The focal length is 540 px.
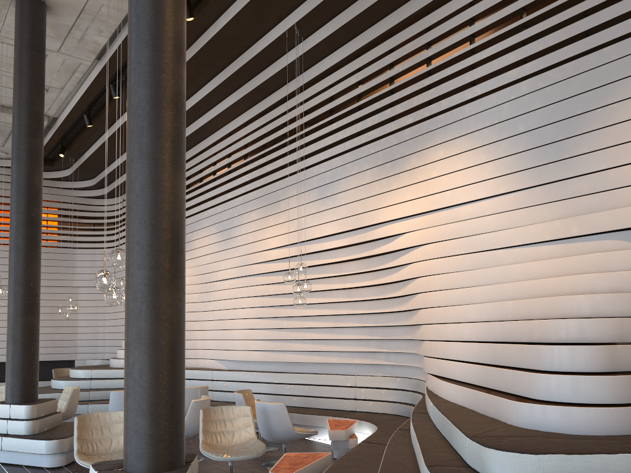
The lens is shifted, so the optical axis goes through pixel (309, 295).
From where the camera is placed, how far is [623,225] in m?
4.37

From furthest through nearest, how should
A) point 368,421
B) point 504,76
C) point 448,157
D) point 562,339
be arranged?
point 368,421 > point 448,157 > point 504,76 > point 562,339

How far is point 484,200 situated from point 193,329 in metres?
6.56

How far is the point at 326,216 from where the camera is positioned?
24.7 ft

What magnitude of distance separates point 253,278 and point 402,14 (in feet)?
14.8

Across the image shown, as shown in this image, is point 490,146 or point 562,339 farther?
point 490,146

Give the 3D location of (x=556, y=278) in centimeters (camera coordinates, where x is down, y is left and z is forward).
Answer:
(-14, -205, 452)

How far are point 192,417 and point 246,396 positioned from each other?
1.23m

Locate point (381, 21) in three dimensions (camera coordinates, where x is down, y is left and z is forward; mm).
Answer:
(-3390, -897, 6718)

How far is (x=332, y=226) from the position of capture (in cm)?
741

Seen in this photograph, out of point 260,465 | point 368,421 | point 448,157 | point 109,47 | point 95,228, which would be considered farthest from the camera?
point 95,228

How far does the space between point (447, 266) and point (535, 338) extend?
1.85m

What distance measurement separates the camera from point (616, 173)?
450 cm

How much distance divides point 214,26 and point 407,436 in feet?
20.3

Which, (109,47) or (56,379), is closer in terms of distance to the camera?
(109,47)

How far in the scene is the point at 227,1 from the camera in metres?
7.21

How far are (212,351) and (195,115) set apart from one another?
173 inches

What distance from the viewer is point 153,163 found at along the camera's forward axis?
3.39 m

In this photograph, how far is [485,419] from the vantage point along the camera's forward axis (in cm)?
382

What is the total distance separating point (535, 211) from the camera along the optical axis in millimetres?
5063

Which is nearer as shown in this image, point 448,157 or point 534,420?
point 534,420

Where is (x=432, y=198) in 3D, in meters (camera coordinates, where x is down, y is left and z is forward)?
(-1.07, -1.37, 6.03)

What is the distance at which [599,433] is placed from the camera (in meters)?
3.21
